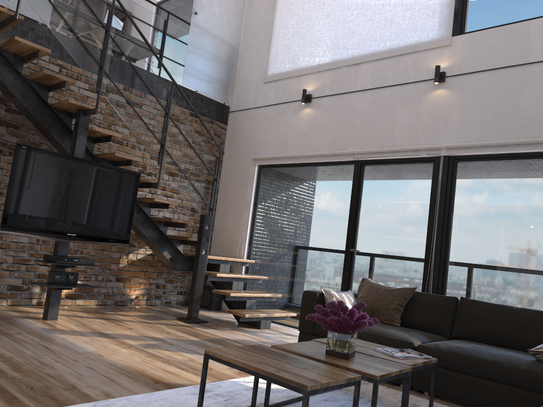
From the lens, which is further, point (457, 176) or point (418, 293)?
point (457, 176)

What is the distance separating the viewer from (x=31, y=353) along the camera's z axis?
3.15 m

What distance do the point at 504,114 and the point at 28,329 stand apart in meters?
4.60

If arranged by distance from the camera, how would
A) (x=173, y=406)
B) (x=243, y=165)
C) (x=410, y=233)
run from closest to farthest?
(x=173, y=406) < (x=410, y=233) < (x=243, y=165)

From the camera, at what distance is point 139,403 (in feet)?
8.00

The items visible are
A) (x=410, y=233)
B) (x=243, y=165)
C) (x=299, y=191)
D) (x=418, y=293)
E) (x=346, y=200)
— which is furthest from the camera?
(x=243, y=165)

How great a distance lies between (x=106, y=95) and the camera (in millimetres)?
4504

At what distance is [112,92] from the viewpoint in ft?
14.9

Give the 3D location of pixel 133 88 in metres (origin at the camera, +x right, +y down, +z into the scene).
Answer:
(-1.38, -1.22, 4.71)

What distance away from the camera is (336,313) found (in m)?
2.54

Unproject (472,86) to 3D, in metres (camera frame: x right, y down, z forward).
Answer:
(1.98, -1.22, 4.64)

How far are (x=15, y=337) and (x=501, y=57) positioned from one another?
488cm

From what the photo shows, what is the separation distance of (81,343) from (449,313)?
2986 mm

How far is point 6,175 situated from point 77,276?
1.35m

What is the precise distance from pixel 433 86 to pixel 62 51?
13.1 ft

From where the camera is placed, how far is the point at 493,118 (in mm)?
4459

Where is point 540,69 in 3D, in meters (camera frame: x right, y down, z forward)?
(2.43, -1.28, 4.25)

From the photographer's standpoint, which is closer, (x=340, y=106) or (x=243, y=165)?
(x=340, y=106)

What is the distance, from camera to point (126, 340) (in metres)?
3.90

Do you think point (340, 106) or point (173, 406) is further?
point (340, 106)

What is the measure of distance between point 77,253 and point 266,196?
2.45m

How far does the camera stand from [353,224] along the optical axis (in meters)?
5.35

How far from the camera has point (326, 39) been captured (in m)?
5.95
